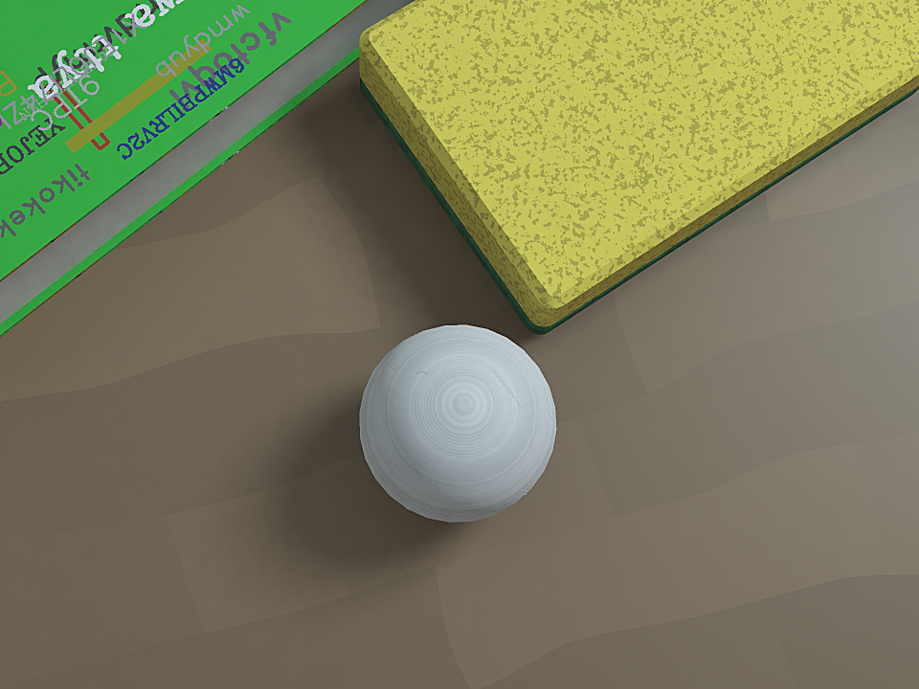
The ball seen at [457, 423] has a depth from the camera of 25 cm.
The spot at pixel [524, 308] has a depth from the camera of 29 cm.
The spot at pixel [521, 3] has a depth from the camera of 29 cm.
